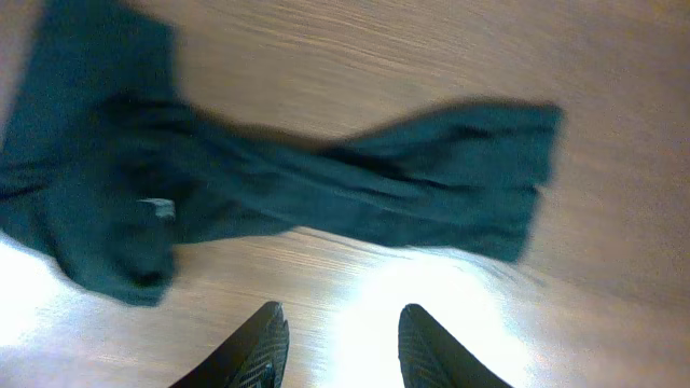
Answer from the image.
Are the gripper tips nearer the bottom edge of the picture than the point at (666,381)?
No.
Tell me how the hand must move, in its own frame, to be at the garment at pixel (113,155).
In gripper coordinates, the offset from the fingertips to the garment at pixel (113,155) is 197mm to the left, 24mm down and 211mm forward.
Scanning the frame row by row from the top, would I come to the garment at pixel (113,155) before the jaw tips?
Yes.
